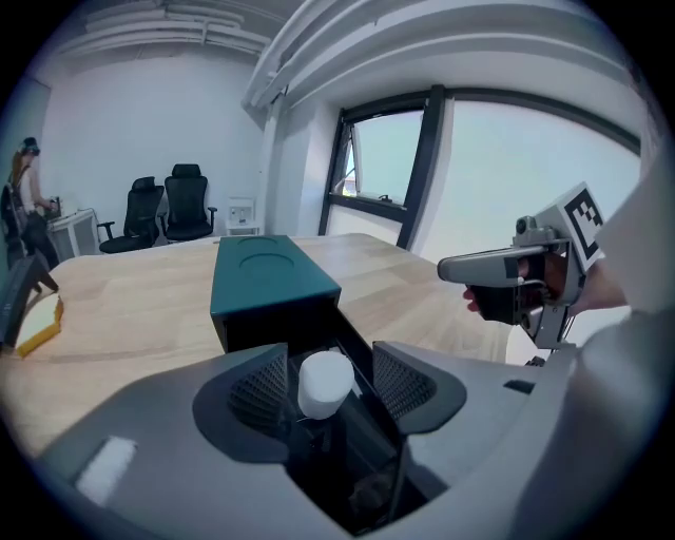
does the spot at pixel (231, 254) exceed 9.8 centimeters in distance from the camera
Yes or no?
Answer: yes
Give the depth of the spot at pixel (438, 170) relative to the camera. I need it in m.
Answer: about 0.813 meters
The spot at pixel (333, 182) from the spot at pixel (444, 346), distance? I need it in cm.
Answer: about 160.3 centimeters
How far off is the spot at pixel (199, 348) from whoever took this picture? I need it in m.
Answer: about 0.148 meters
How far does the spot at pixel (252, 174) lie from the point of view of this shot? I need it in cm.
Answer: about 190.4 centimeters
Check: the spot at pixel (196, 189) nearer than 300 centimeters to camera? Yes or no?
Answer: yes
